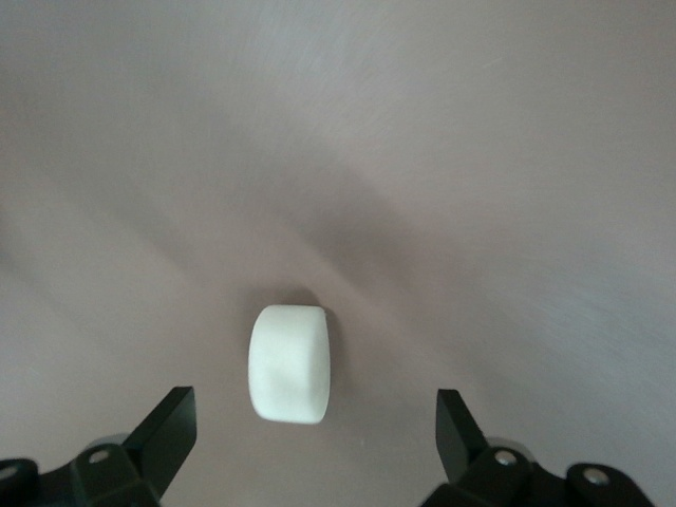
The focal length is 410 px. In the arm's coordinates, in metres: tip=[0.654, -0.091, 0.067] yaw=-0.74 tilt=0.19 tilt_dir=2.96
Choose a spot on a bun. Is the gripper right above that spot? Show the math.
Bun: pixel (288, 362)
Spot straight below the gripper: (343, 343)
Error right in the picture: about -0.019 m
Error up in the picture: about 0.007 m (as if seen from straight overhead; perspective puts the point's pixel below the landing spot)
Picture right, in the arm's axes = (cos(yaw), sin(yaw)) = (cos(-0.74), sin(-0.74)) = (0.738, -0.674)
Picture up, in the arm's axes = (-sin(yaw), cos(yaw)) = (0.674, 0.738)
Move = error right * picture right + error up * picture up = -0.019 * (0.738, -0.674) + 0.007 * (0.674, 0.738) = (-0.009, 0.018) m
New position = tip + move = (0.654, -0.091) + (-0.009, 0.018) = (0.645, -0.073) m
Length of the move = sqrt((-0.009)^2 + 0.018^2) = 0.02012 m
Lined up (within 0.02 m)? 0.02012 >= 0.02, so no
